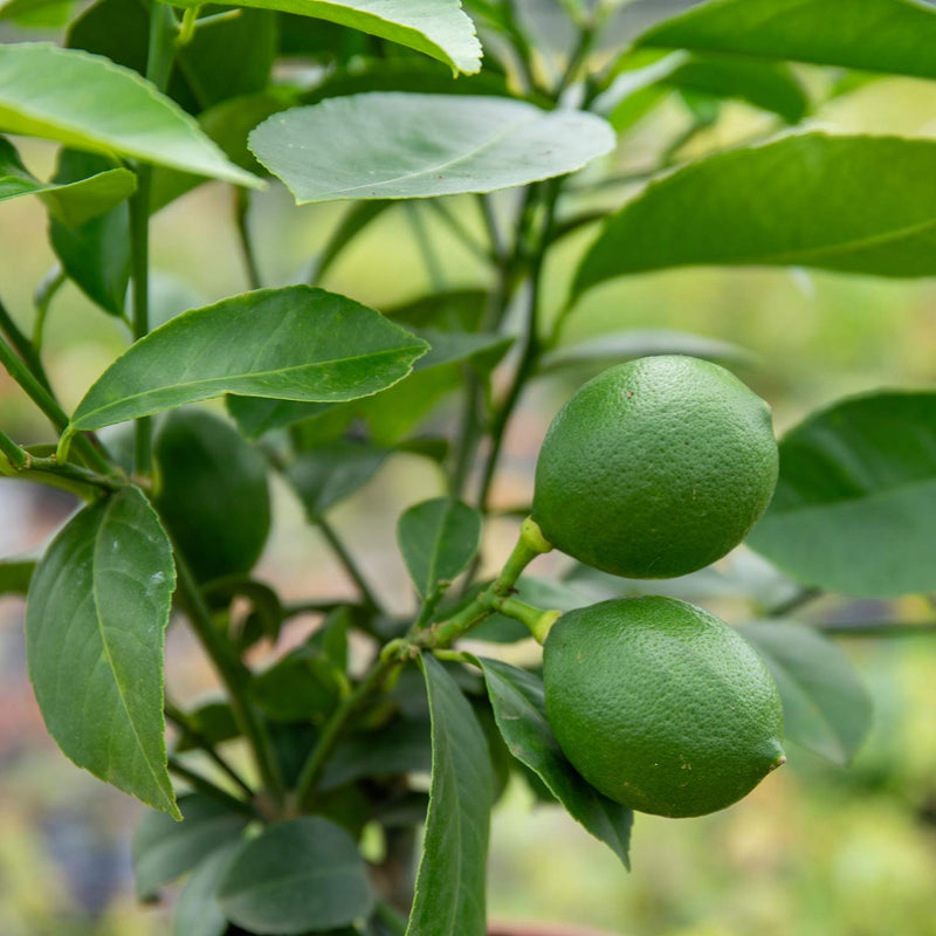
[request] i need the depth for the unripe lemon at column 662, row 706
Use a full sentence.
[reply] The distance between the lens and the unripe lemon at column 662, row 706 is 0.331m.
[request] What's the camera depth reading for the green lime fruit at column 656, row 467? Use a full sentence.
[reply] Seen from the camera, the green lime fruit at column 656, row 467 lies at a depth of 0.335m.
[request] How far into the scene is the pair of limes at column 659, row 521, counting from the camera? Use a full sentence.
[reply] From the viewpoint of this photo, the pair of limes at column 659, row 521 is 0.336m away.
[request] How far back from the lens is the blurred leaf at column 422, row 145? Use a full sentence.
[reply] The estimated depth of the blurred leaf at column 422, row 145 from the camera is 0.374m.
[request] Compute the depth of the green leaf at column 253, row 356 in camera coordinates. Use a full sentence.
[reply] From the lens, the green leaf at column 253, row 356 is about 0.346m away.
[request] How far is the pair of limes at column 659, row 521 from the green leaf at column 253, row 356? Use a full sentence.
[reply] The vector from the pair of limes at column 659, row 521 to the green leaf at column 253, row 356 has a length of 0.099m.
